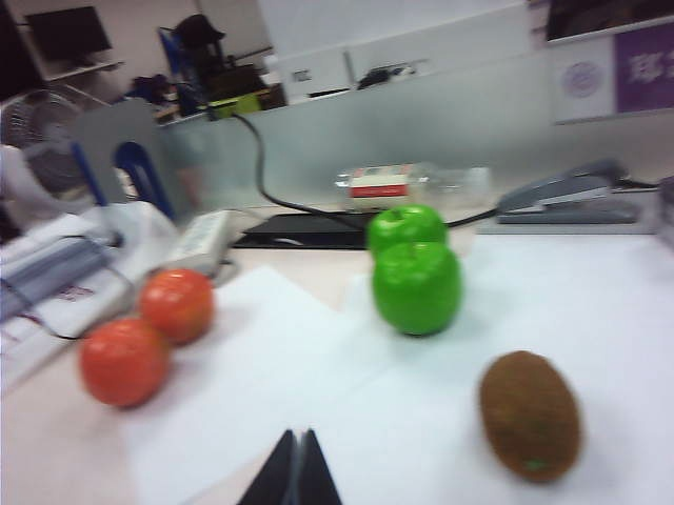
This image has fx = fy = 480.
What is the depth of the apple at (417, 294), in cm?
40.6
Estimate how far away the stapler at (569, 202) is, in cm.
48.9
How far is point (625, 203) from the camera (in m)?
0.485
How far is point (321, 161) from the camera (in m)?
0.764
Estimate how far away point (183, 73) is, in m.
0.988
